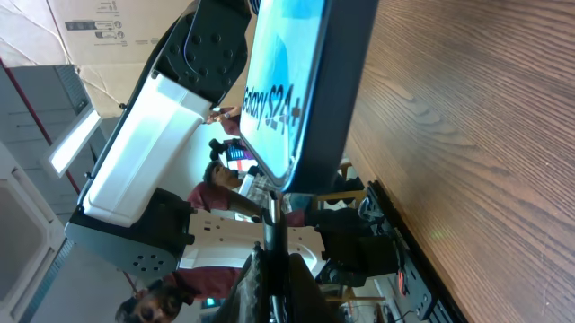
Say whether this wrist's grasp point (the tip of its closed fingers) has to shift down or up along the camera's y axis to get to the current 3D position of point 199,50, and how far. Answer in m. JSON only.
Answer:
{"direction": "up", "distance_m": 0.113}

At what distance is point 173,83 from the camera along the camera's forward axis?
8.87 inches

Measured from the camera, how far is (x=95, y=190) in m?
0.275

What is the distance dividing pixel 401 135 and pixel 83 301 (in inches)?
173.33

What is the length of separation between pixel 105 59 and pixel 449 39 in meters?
0.817

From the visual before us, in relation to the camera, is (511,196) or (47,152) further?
(47,152)

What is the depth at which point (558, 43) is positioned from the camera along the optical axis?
227mm

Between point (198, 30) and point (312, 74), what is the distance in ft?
0.618

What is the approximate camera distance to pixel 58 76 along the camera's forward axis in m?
3.366

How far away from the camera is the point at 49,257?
2845 mm

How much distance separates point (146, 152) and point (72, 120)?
167.65 inches

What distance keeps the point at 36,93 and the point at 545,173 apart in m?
4.383

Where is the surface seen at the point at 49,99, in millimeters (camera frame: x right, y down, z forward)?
(-2765, -716, 3400)

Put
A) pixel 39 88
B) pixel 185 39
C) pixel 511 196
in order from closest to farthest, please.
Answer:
pixel 185 39 → pixel 511 196 → pixel 39 88

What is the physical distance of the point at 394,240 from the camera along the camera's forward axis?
48.1 centimetres

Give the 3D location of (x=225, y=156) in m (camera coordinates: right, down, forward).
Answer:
(-0.548, -0.032, 2.713)

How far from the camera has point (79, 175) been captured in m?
3.862

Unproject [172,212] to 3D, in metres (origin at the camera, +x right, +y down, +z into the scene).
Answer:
(-0.137, 0.064, 0.354)

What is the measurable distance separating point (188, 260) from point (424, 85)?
38.5cm

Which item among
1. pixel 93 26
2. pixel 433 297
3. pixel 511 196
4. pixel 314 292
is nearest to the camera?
pixel 314 292

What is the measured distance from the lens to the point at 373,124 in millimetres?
589

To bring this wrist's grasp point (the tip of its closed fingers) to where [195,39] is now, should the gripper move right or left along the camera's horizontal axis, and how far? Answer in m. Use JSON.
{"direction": "left", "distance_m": 0.063}

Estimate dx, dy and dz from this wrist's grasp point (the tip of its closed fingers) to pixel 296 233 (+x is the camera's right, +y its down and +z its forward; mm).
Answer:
(16, 73, 333)

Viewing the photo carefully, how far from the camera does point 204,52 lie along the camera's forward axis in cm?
21.0

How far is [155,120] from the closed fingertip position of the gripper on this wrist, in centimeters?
19.7

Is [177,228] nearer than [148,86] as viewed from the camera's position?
No

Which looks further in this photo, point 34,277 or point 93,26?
point 34,277
